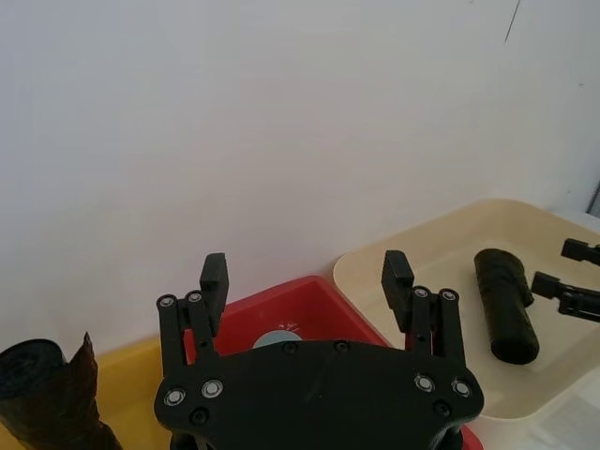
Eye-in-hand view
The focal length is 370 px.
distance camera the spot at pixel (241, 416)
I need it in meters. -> 0.097 m.
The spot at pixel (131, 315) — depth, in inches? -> 14.1 in.
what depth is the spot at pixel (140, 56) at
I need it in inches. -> 10.2 in.
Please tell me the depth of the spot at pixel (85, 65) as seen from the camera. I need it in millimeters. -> 246 mm.
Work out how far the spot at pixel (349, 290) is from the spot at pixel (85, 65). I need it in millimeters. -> 378 mm.
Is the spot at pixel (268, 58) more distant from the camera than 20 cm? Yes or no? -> Yes.
